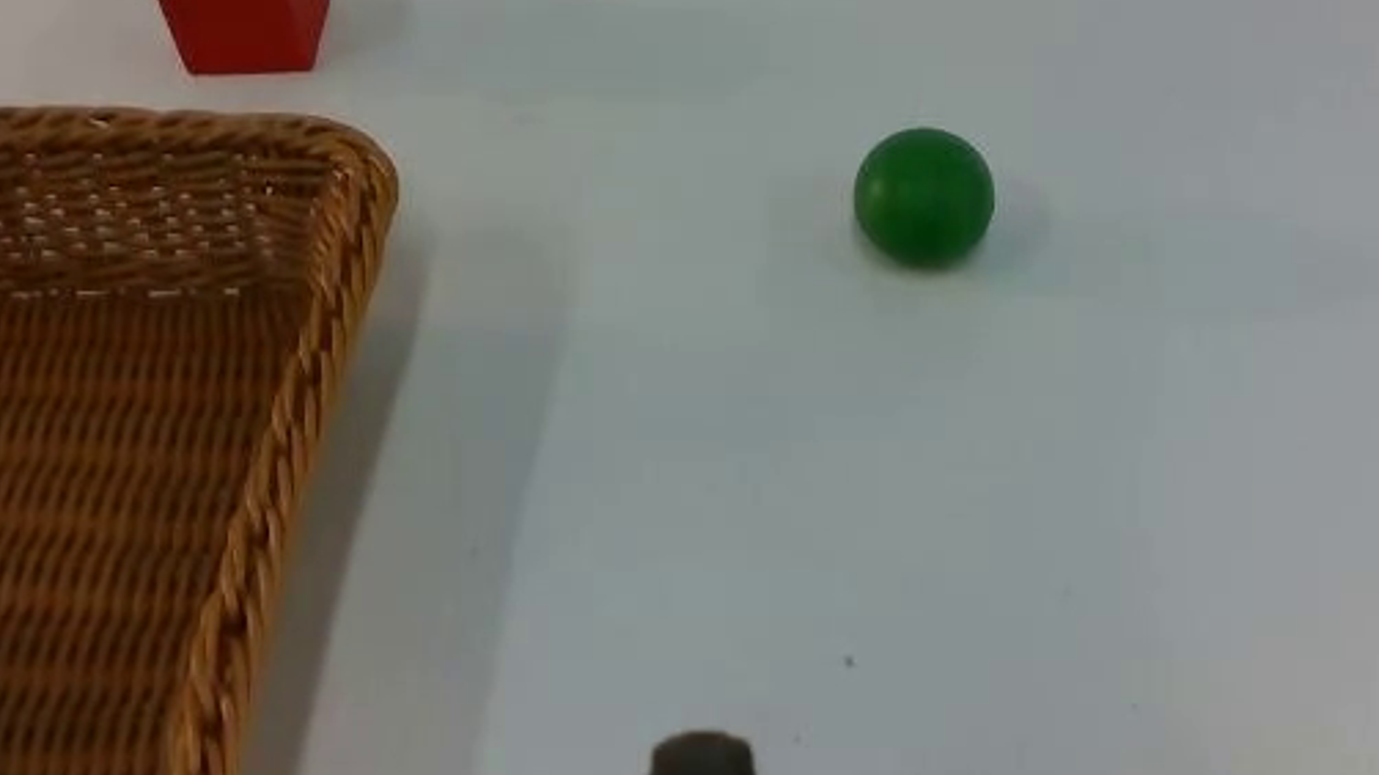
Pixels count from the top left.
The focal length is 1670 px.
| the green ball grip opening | 2 in |
